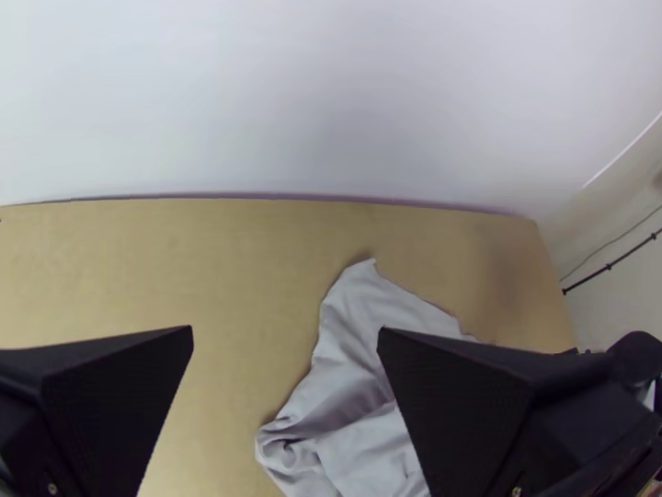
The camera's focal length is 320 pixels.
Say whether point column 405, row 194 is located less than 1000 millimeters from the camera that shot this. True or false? True
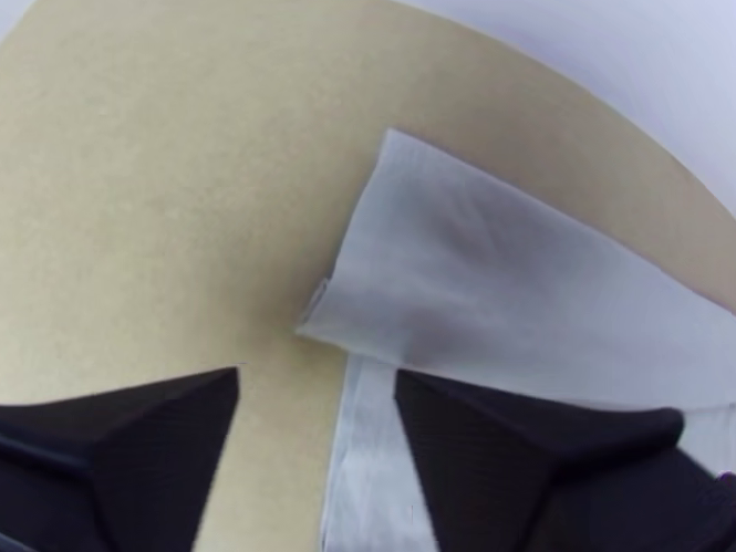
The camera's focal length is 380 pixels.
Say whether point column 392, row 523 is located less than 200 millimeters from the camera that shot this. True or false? True
